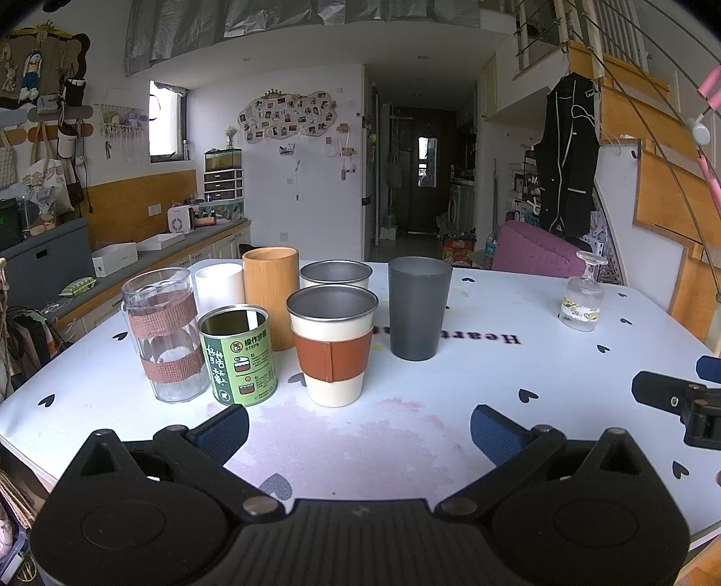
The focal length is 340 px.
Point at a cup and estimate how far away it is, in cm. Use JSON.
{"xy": [334, 328], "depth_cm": 27.4}
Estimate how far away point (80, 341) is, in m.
0.432
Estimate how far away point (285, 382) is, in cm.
36.2
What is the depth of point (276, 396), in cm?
34.1
